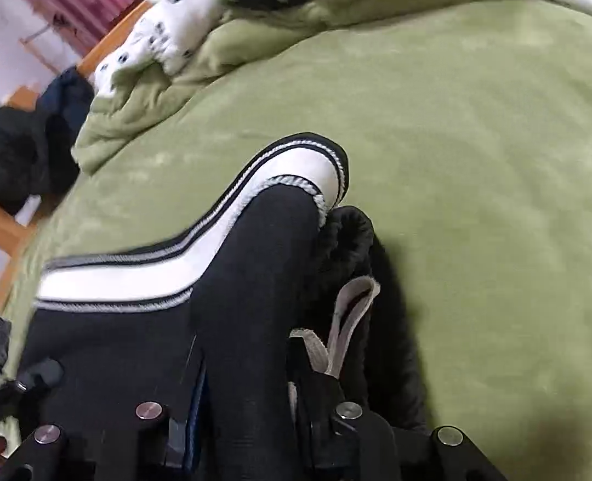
how far away is the surface at 230,236 from the surface at 474,391
Tell me briefly.

My estimate is 14.6 centimetres.

Verify: the surface at 32,12 has smaller depth from the camera than the surface at 162,88. (Y/N)

N

i need the depth for the surface at 474,391
Tell me briefly.

14.7 centimetres from the camera.

How far back from the lens is the surface at 116,23? Tell me briefly.

173.6 centimetres.

